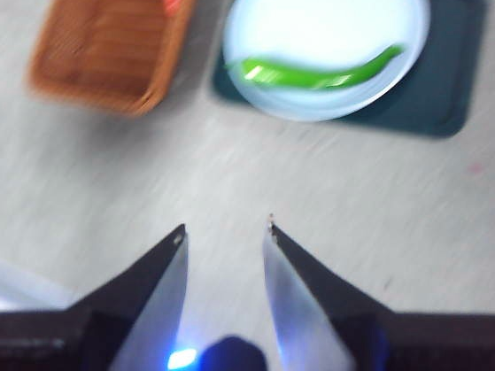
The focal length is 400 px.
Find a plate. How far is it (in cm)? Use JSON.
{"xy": [324, 7], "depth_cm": 44.1}
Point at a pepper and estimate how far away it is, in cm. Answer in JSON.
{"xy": [267, 73], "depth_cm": 40.8}
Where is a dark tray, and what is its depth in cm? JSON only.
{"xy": [429, 101], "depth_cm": 38.8}
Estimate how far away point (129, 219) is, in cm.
46.7
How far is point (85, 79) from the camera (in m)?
0.52
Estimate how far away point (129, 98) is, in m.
0.43
